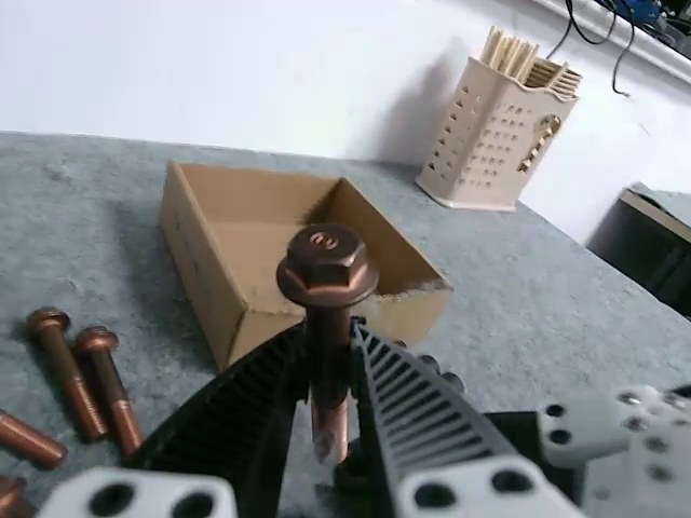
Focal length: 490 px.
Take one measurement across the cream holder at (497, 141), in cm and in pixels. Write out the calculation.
True size ≈ 14.5 cm
Edges: (448, 110), (546, 152)
Apparent size = √((546 − 448)² + (152 − 110)²) = 107 px
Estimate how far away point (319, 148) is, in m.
0.615
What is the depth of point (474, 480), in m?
0.073
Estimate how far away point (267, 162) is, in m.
0.550
